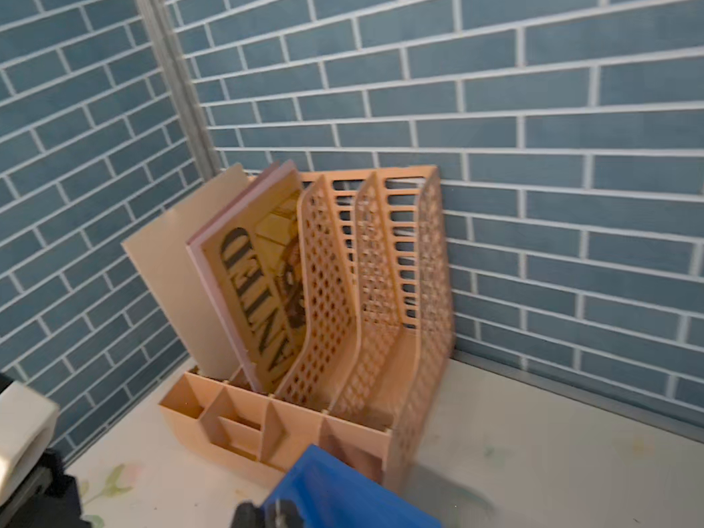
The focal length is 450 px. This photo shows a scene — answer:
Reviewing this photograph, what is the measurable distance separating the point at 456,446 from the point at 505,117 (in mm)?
373

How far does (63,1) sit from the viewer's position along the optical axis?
0.590 metres

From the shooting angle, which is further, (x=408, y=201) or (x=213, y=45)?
(x=213, y=45)

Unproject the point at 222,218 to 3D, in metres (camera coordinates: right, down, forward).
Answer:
(-0.161, -0.051, 0.536)

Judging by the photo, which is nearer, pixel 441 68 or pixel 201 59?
pixel 441 68

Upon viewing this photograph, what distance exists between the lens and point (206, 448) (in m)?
0.607

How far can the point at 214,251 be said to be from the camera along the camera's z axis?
52.1 centimetres

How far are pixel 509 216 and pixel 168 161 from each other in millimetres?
568

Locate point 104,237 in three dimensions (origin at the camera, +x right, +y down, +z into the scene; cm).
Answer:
(-42.6, -4.2, 70.6)

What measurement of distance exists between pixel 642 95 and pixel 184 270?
53.7 centimetres

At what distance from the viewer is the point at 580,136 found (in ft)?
1.680

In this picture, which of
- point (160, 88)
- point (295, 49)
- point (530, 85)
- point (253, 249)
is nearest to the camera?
point (530, 85)

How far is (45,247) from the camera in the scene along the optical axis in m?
0.626

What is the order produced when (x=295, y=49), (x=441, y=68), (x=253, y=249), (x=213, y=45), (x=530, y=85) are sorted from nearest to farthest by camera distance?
(x=530, y=85)
(x=441, y=68)
(x=253, y=249)
(x=295, y=49)
(x=213, y=45)

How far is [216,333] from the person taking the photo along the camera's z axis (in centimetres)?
65.7

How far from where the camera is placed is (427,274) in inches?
24.36

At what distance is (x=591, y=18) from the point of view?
0.455 m

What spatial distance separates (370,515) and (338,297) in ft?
1.115

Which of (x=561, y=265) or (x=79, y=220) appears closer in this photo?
(x=561, y=265)

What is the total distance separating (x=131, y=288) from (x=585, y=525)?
709 mm

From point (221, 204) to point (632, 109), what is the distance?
1.598ft

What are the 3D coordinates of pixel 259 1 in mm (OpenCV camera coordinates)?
(-130, -339, 610)

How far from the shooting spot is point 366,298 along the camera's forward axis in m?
0.659
